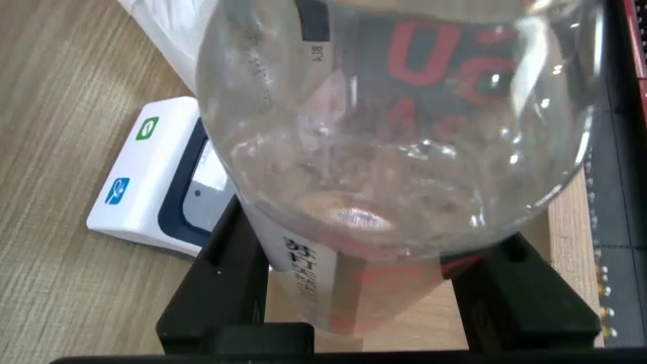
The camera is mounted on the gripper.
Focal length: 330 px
Q: How far back from the lens is pixel (169, 108) (mm)?
A: 218 millimeters
Q: how far away is pixel (119, 31) from the camera in this shot
Give it in mm.
A: 235 millimeters
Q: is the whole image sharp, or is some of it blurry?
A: some of it is blurry, especially up close
Q: In terms of depth, which comes first from the camera: pixel (114, 35) or pixel (180, 338)?
A: Pixel (180, 338)
Q: At what distance from the camera does the point seen at (166, 192) appear (mm)?
A: 195 millimeters
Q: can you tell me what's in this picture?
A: a clear plastic container with red lettering and a label is between black gripper fingers over a wooden surface, with a small white and dark device to the left.
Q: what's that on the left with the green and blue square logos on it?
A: a small white and dark boxy device
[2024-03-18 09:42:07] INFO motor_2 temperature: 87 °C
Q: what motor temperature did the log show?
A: 87 °C
